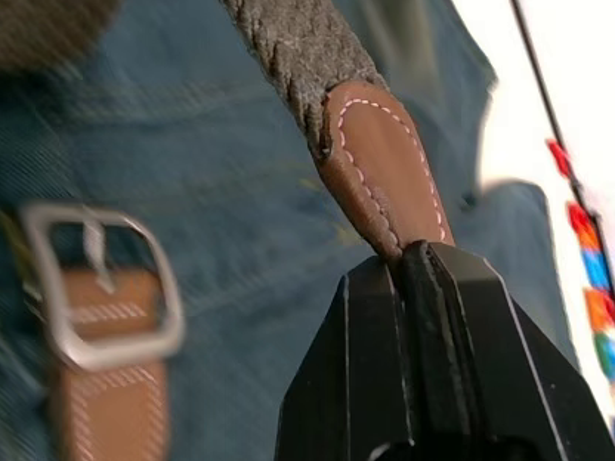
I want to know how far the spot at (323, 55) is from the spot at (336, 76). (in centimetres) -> 0.4 cm
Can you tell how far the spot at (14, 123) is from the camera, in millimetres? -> 164 mm
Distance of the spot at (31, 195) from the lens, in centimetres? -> 16.1 cm
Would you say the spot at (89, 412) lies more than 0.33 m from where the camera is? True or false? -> false
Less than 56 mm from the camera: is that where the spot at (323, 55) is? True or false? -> false
